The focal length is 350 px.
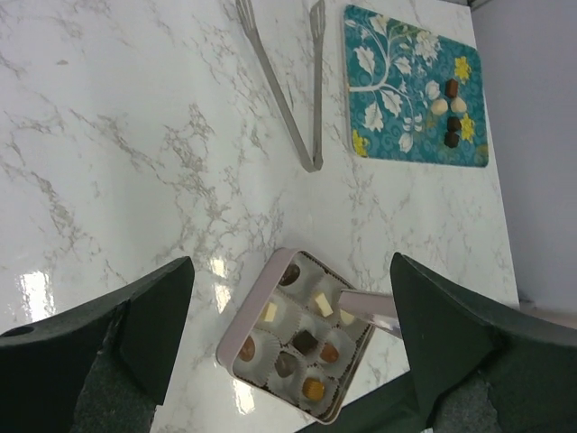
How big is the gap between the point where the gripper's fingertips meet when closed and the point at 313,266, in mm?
364

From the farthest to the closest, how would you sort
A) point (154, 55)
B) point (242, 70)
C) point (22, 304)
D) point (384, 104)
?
point (384, 104) → point (242, 70) → point (154, 55) → point (22, 304)

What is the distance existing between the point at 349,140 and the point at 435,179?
216 mm

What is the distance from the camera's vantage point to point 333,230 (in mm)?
565

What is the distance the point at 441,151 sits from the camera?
70.1 centimetres

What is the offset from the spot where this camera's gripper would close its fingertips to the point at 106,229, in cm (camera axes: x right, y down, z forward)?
(-21.7, -0.5, 26.1)

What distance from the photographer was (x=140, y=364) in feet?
0.315

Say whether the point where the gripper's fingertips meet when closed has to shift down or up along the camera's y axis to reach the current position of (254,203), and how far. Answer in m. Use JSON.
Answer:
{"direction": "up", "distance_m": 0.039}

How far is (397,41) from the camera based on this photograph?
0.662 meters

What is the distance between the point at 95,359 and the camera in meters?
0.075

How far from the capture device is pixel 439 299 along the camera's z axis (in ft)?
0.316

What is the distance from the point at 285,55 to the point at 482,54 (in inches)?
21.89

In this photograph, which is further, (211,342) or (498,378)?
(211,342)

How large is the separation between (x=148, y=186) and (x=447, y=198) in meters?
0.559

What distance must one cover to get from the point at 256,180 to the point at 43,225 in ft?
0.852

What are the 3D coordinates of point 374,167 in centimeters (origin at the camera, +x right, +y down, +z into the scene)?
(14.1, -8.8, 61.8)

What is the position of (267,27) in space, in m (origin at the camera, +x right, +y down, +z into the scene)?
(-0.040, -0.288, 0.532)

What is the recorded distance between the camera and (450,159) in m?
0.714

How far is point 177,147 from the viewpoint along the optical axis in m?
0.455

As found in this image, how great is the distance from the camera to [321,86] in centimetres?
57.2

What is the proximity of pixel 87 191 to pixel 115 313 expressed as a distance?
1.235 feet

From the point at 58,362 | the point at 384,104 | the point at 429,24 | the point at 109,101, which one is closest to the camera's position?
the point at 58,362

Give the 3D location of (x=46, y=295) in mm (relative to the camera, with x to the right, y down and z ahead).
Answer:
(-267, 84, 377)

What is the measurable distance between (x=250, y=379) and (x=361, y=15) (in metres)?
0.612

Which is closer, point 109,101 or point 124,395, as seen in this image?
point 124,395

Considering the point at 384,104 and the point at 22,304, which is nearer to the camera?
the point at 22,304

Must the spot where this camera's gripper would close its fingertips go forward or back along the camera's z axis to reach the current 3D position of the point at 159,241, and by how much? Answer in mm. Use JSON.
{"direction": "forward", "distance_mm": 288}
